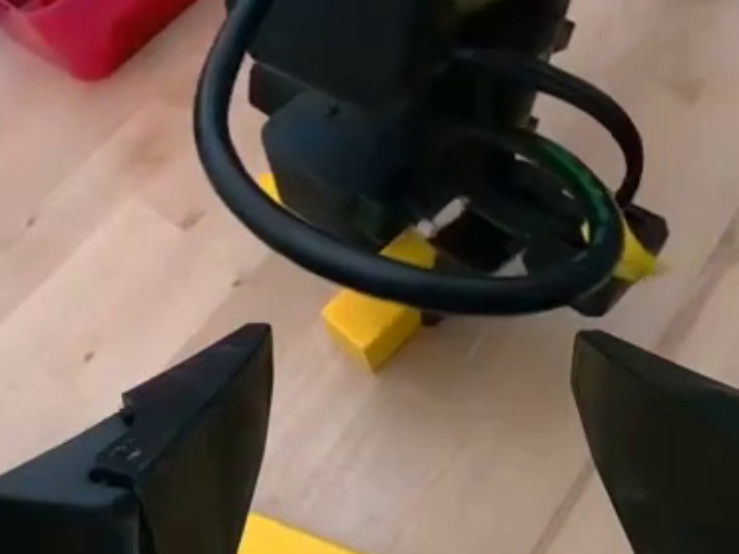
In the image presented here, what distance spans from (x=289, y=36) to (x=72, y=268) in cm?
25.5

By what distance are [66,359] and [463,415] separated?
0.20 m

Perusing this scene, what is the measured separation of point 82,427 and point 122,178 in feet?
0.49

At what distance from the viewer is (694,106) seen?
360 mm

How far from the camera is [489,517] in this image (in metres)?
0.28

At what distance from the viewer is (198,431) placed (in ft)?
0.24

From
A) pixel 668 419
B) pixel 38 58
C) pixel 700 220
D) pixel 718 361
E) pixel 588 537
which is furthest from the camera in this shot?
pixel 38 58

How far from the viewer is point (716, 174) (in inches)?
13.31

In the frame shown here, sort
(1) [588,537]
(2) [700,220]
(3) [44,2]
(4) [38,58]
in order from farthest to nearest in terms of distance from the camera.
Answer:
(4) [38,58]
(3) [44,2]
(2) [700,220]
(1) [588,537]

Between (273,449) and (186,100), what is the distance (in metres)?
0.23

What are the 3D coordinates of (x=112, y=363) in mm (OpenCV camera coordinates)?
(-131, 44, 328)

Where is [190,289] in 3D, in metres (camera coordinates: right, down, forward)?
(-0.095, 0.007, 0.342)

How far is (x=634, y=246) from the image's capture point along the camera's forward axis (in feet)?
0.73

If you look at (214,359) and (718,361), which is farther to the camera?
(718,361)

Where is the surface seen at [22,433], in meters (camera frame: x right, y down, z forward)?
(-0.171, 0.077, 0.317)

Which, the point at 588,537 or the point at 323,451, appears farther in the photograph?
the point at 323,451

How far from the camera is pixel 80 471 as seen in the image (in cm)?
6.2

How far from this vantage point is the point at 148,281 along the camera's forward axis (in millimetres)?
348

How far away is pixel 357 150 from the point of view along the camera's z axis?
0.20m

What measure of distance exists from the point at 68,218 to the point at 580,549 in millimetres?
318

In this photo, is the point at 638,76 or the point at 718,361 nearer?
the point at 718,361

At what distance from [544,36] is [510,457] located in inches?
6.88

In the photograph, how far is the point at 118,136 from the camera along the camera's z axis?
39.8 cm
